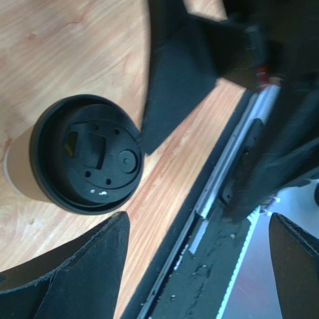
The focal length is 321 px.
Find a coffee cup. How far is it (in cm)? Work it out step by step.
Location: (84, 153)
Opposite edges: (73, 96), (98, 214)
Size in the image = √((98 - 73)² + (214 - 96)²) = 121 px
True size ≈ 8.6 cm
Depth = focal length · true size / size in the image = 321 · 8.6 / 121 = 22.8 cm
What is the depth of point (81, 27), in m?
0.34
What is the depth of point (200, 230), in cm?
46.8
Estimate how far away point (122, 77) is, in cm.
38.2
